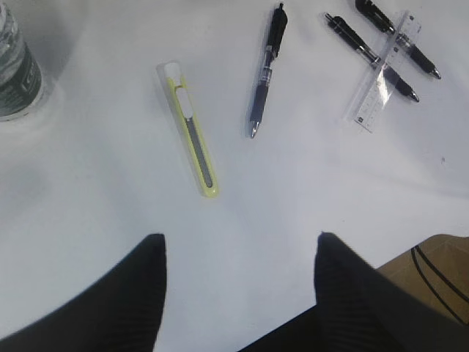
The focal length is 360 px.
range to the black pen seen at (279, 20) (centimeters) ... 37
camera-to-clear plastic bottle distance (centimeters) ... 24
